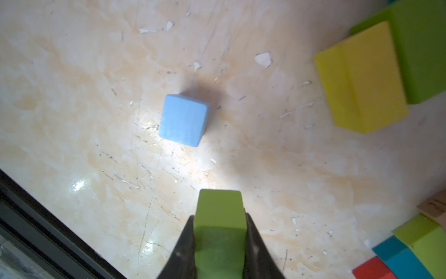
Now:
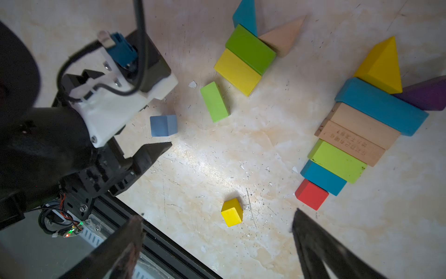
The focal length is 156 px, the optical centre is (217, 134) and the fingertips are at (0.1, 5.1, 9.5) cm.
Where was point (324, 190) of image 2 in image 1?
out of view
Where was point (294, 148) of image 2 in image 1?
[381, 216]
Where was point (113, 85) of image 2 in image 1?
out of view
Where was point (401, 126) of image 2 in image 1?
out of view
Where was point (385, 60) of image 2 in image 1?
out of view
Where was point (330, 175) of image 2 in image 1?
[424, 274]
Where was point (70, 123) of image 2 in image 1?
out of view
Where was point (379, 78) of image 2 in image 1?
out of view
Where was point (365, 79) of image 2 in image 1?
out of view
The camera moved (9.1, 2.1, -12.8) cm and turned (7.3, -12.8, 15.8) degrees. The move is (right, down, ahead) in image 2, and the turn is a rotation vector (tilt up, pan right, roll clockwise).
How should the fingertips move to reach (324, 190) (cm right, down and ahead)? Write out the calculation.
In image 1: out of view, so can't triangulate
Estimated depth ≈ 21.8 cm
Right of the camera ≈ 14.9 cm
Down from the camera ≈ 7.4 cm
Offset = (right, down, depth) - fingertips = (14.9, 7.4, 21.8) - (0.1, 5.1, 9.5) = (14.8, 2.3, 12.3) cm
Would closing now pinch that exact spot? no
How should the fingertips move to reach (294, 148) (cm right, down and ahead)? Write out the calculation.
In image 1: (381, 216)
Lens distortion: small
Corrected for the turn = (381, 216) rotated by (-7.3, 12.8, -15.8) degrees = (530, 203)
Parallax in x = 530 - 294 = 236 px
Pixels from centre = 530 - 217 = 313 px
Depth = (focal length × move right - pixels from centre × move ahead) / parallax = (156 × 9.1 - 313 × (-12.8)) / 236 = (1419.6 - (-4006.4)) / 236 = 5426 / 236 = 23.0 cm
Right of the camera ≈ 11.3 cm
Down from the camera ≈ 1.9 cm
Offset = (right, down, depth) - fingertips = (11.3, 1.9, 23.0) - (0.1, 5.1, 9.5) = (11.2, -3.2, 13.5) cm
Would closing now pinch that exact spot? no
